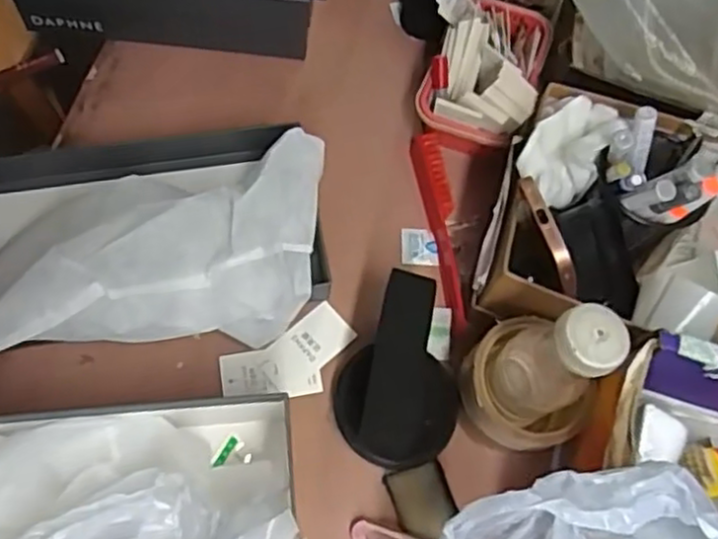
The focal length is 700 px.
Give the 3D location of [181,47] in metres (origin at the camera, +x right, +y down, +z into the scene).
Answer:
(-0.186, -0.232, 0.691)

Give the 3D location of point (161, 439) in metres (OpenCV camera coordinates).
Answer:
(-0.144, 0.120, 0.516)

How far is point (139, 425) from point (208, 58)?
0.378 meters

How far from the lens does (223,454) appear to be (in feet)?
1.825

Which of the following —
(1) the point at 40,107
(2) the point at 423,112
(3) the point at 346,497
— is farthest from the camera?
(1) the point at 40,107

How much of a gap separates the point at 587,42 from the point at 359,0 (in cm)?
24.5

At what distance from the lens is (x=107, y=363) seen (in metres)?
0.578

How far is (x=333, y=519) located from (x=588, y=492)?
0.707 feet

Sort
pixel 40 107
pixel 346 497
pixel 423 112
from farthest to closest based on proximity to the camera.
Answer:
1. pixel 40 107
2. pixel 423 112
3. pixel 346 497

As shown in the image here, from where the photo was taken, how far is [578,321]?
42.7cm

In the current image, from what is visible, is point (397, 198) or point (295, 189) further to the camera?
point (397, 198)

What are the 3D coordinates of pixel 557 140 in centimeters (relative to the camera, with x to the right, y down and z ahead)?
(15.9, -10.6, 56.3)

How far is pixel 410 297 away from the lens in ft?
1.772

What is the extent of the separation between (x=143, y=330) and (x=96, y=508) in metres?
0.116

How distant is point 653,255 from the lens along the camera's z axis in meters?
0.575

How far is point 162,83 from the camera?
0.681m

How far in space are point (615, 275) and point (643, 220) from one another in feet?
0.188

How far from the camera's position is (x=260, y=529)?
1.418 ft

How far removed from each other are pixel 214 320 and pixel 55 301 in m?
0.109

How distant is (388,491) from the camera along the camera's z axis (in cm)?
56.3

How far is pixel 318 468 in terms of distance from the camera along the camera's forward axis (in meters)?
0.566

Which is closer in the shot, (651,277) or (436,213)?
(651,277)

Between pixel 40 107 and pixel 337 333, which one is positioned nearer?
pixel 337 333
